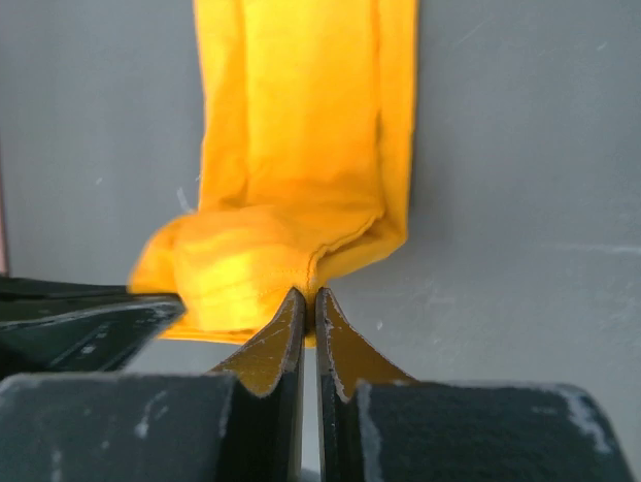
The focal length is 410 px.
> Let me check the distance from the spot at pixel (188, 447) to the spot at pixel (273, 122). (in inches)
10.5 inches
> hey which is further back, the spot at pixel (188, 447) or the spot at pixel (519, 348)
The spot at pixel (519, 348)
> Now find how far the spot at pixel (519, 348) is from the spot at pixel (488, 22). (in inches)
7.3 inches
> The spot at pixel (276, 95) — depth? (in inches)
10.8 inches
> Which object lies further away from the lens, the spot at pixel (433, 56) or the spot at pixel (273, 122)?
The spot at pixel (273, 122)
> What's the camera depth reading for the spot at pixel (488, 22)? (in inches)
8.9 inches
